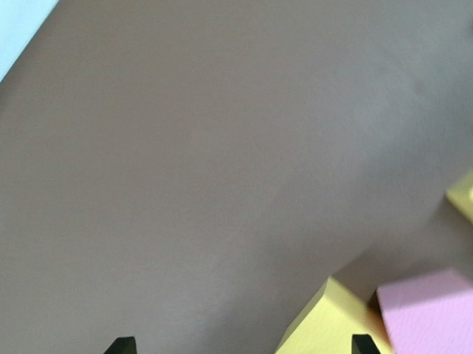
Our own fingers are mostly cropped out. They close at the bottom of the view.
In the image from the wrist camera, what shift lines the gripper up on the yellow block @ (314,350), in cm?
4.3 cm to the right and 4.8 cm down
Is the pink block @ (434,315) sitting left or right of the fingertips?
right
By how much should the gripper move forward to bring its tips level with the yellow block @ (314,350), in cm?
approximately 8.1 cm
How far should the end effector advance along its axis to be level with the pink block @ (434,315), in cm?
approximately 6.4 cm
